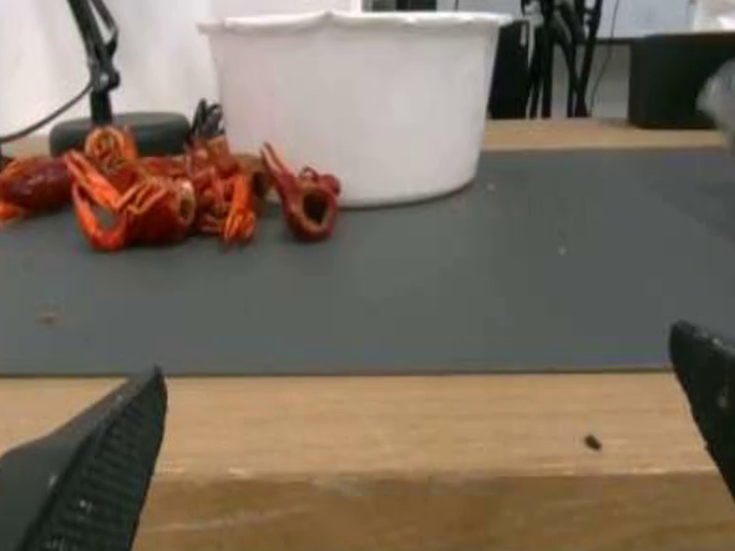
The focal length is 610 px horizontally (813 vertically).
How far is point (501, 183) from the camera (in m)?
0.46
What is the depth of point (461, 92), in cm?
39.7
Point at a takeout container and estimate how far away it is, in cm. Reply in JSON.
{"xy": [374, 99], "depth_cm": 36.9}
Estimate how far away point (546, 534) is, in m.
0.17
